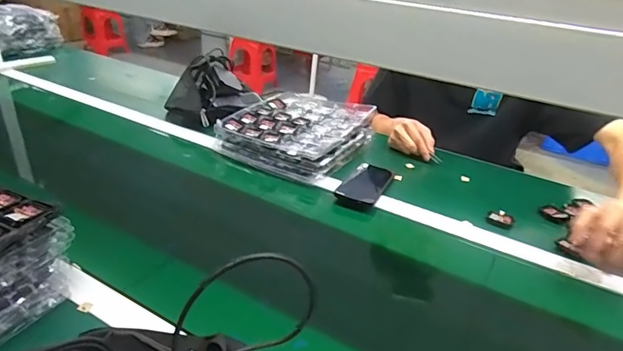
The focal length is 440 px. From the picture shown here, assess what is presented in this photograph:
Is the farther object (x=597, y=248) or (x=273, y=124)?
(x=273, y=124)

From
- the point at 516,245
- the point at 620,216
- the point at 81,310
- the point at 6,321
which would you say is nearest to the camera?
the point at 6,321

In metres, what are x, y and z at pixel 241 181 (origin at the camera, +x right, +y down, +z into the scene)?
(-0.148, 0.013, 0.932)

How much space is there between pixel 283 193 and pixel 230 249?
15.1 centimetres

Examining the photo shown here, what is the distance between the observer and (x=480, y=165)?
102.6 cm

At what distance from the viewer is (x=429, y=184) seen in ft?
2.98

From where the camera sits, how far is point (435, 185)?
90.4cm

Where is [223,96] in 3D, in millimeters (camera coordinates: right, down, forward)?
(-214, -192, 1077)

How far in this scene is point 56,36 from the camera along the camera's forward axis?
152.2 cm

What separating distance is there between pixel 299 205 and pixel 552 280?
0.46 m

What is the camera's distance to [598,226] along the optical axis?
0.65m

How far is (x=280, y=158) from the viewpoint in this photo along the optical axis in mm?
895

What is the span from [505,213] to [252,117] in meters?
0.56

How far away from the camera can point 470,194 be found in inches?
34.68

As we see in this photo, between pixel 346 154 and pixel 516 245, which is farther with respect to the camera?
pixel 346 154

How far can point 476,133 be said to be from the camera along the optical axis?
3.733 ft

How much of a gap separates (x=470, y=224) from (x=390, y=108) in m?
0.51

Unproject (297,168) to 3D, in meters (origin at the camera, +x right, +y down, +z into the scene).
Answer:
(-0.027, -0.015, 0.885)

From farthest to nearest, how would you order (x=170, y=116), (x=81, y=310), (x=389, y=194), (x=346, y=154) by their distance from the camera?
1. (x=170, y=116)
2. (x=346, y=154)
3. (x=389, y=194)
4. (x=81, y=310)

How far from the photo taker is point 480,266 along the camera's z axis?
2.328ft

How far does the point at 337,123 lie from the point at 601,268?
0.57 metres

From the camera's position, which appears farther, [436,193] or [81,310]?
[436,193]

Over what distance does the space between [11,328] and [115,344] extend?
6.00 inches
